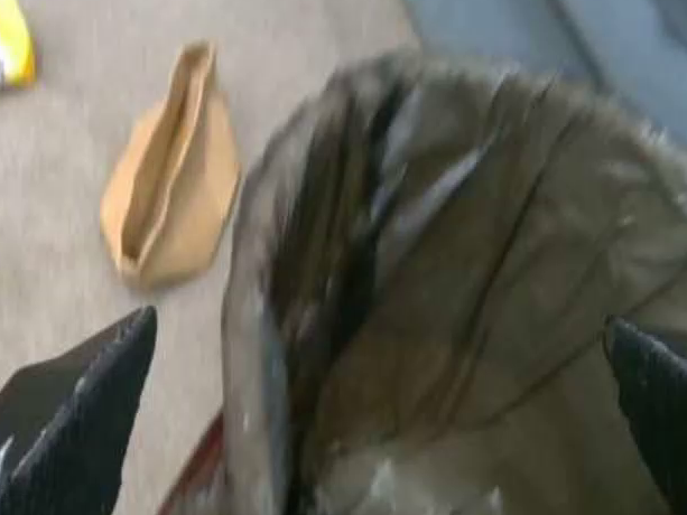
the depth at the trash can seen at (473, 280), in mm? No need to be exact. Don't use digits.
two hundred ninety-one millimetres
Estimate the depth separation of the spot at pixel (479, 33) relative to the spot at pixel (83, 96). Answer in mm. No need to be exact. Don't use digits.
ninety-nine millimetres
So how far away from us is the spot at pixel (639, 93) in this picture, in mm? No need to be exact. Don't use digits.
four hundred five millimetres
Let me know how far beyond the spot at pixel (641, 501) the spot at pixel (5, 196) sits along the viewing direction. Answer in mm. No need to be exact. Don't use digits.
one hundred sixty-one millimetres
Report the depth value at the spot at pixel (22, 160). Answer in mm. No need to be exact. Don't use digits.
four hundred fifty-one millimetres
From where this photo was taken, how far away is the spot at pixel (118, 190), in mm? No need to be exact. Don't use digits.
four hundred fifty-seven millimetres
